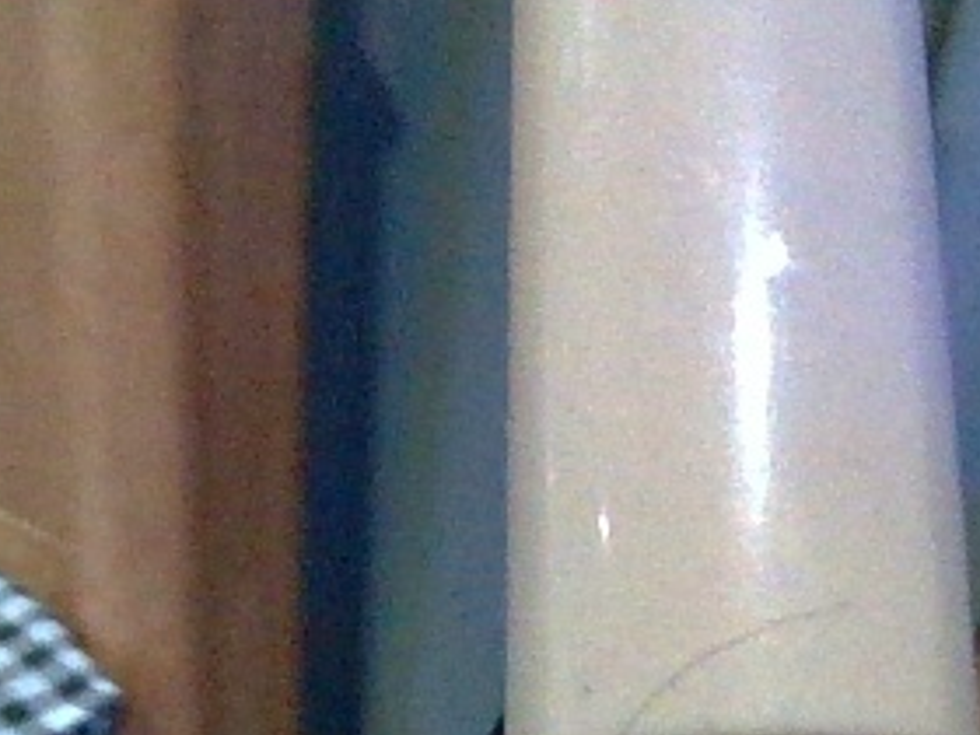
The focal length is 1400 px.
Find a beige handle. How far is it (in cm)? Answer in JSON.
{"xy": [736, 264], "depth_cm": 7.5}
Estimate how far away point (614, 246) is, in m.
0.077
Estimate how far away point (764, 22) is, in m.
0.079
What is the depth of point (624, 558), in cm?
7.2
